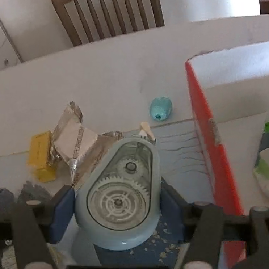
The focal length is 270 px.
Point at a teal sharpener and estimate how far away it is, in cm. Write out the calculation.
Position in the image: (160, 109)
Endpoints: (161, 96), (161, 121)
Size in the image = 121 − 96 = 25 px
Actual size ≈ 3.6 cm
Depth = focal length × actual size ÷ size in the image = 270 × 3.6 ÷ 25 = 38.9 cm
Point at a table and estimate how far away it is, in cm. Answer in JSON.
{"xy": [88, 84], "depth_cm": 49.4}
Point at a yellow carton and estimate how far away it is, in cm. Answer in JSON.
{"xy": [41, 156], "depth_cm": 35.7}
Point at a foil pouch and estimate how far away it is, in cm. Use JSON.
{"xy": [71, 142], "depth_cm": 33.8}
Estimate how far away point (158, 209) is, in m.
0.131
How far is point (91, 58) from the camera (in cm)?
55.4
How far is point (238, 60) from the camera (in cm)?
27.6
